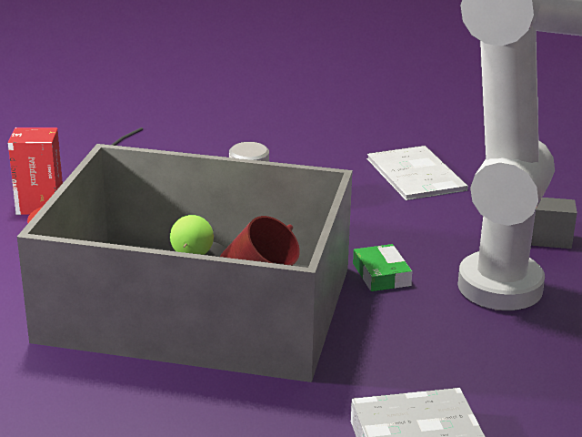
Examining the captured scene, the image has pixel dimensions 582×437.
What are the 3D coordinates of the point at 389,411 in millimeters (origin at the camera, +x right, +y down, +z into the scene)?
(122, 237, 1390)

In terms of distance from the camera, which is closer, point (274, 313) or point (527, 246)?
point (274, 313)

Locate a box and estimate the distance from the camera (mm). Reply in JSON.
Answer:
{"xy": [382, 268], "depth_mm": 1706}

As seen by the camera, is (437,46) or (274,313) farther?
(437,46)

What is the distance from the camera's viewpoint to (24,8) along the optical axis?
284.9 cm

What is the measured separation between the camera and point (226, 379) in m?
1.50

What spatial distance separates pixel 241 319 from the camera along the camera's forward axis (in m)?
1.47

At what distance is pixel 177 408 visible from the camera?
4.742 feet

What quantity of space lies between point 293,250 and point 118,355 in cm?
28.7

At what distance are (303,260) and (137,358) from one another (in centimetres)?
33.7

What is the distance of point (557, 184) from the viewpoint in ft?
6.64

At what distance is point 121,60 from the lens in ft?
8.32

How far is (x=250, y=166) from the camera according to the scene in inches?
66.73

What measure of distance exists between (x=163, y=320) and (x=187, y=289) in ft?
0.21

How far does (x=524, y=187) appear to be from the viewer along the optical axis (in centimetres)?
156.1

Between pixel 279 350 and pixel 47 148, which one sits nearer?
pixel 279 350

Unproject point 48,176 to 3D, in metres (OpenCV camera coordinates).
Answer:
(-0.400, -0.070, 1.860)

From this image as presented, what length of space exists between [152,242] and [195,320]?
0.34 meters
